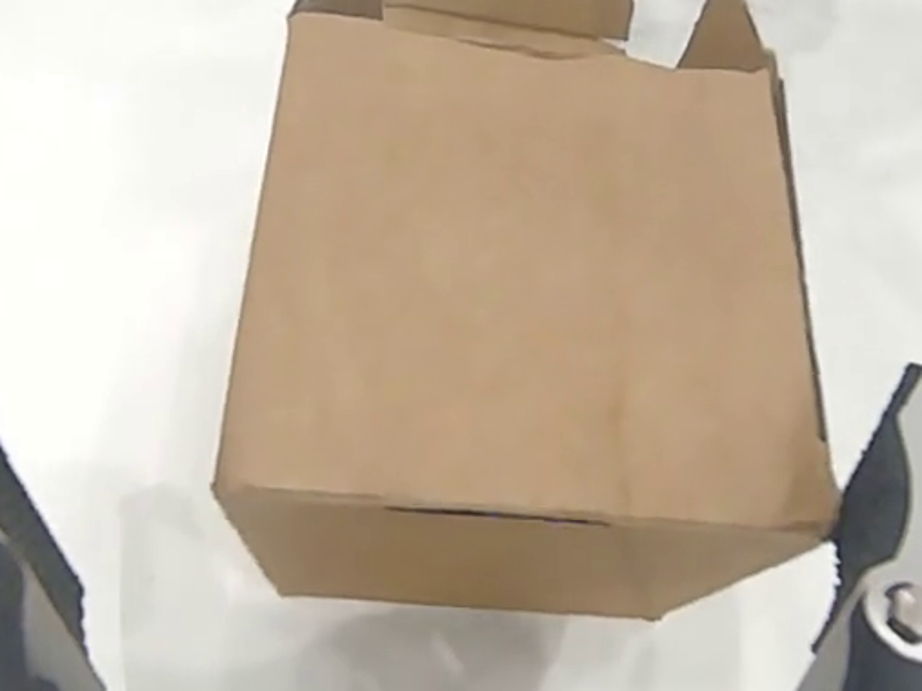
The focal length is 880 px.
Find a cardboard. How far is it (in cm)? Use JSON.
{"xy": [528, 353], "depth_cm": 10.9}
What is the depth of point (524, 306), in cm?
11.1
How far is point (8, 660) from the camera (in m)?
0.08
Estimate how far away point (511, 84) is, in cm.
12.4
